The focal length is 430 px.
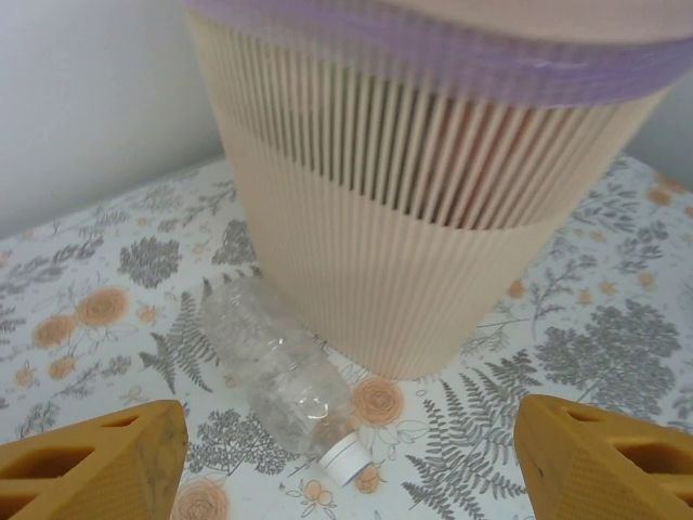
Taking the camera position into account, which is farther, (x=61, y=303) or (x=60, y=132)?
(x=60, y=132)

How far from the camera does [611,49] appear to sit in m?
0.110

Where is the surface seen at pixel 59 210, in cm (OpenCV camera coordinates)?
(-32.0, -5.6, 47.8)

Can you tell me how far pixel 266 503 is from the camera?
11.33 inches

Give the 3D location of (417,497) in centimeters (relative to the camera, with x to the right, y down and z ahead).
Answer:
(5.3, 16.5, 29.4)

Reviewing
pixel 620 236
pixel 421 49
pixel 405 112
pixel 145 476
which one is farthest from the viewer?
pixel 620 236

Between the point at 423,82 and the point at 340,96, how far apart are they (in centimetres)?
3.4

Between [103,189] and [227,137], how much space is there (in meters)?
0.330

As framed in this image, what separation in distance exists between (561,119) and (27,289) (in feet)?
1.434

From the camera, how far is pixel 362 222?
205mm

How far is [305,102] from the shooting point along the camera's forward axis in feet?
0.551

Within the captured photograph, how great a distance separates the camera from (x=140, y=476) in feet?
0.248

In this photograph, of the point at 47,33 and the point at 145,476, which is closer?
the point at 145,476

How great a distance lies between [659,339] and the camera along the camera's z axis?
0.380 meters

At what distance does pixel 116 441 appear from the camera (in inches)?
2.82

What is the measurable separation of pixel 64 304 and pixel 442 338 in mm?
325

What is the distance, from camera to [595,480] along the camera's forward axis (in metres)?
0.065

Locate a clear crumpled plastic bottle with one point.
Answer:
(271, 363)

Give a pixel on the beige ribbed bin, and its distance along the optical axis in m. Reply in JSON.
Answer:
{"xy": [412, 238], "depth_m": 0.195}
